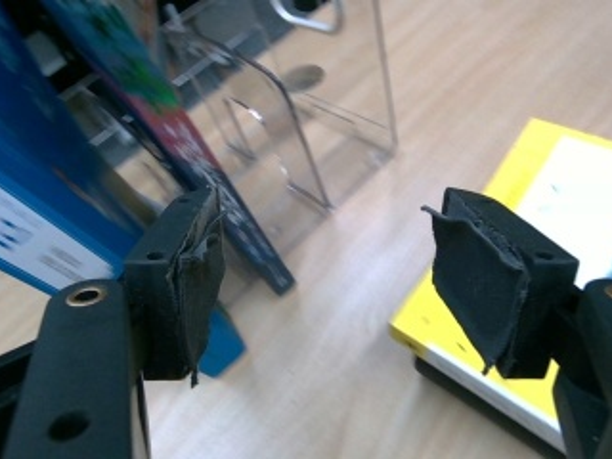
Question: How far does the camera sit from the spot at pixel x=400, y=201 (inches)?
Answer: 12.3 inches from the camera.

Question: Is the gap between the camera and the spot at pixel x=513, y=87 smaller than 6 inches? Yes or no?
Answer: No

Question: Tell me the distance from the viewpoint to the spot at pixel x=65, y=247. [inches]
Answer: Approximately 6.1 inches.

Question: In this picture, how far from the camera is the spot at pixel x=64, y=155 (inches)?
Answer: 8.1 inches.

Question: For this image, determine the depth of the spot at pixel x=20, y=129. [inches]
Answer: The spot at pixel x=20, y=129 sits about 6.7 inches away.

